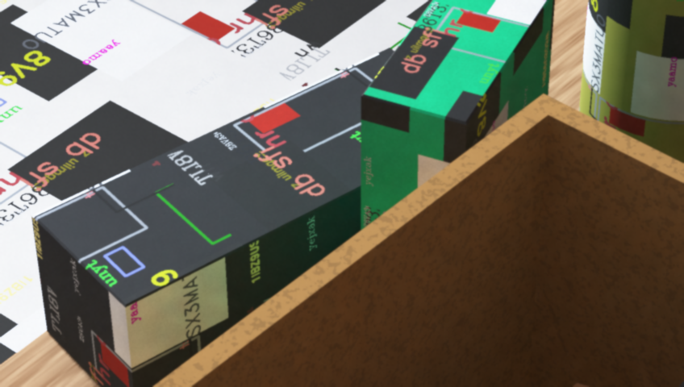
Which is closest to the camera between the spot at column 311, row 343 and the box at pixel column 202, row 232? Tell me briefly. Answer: Going with the spot at column 311, row 343.
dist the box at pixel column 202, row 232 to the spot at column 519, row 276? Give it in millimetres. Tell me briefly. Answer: They're about 142 millimeters apart.
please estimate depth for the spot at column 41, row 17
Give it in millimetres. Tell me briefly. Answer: Somewhere near 2442 millimeters.
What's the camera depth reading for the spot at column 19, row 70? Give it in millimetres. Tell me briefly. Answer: 2361 millimeters, roughly.
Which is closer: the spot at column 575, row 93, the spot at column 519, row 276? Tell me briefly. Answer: The spot at column 519, row 276.
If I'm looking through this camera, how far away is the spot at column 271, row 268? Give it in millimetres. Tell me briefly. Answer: About 863 millimeters.
